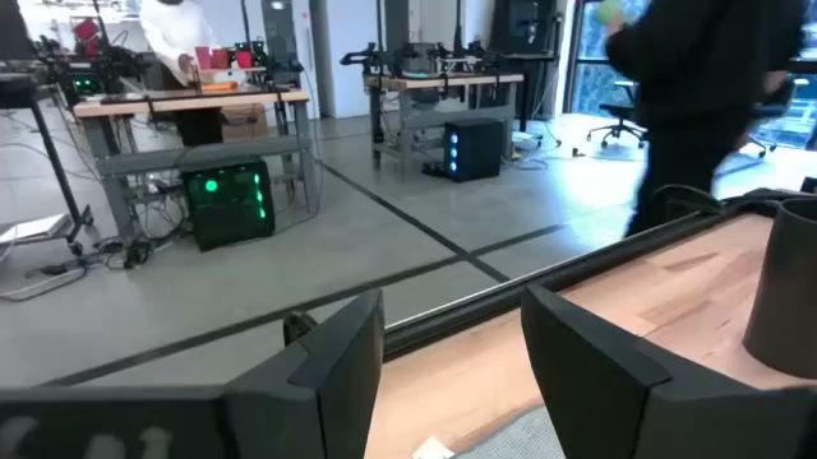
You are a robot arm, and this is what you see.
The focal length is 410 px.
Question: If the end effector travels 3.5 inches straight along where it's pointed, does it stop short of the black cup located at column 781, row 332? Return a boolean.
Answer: True

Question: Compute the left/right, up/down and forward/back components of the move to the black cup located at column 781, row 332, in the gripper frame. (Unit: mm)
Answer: right: 292, down: 135 and forward: 192

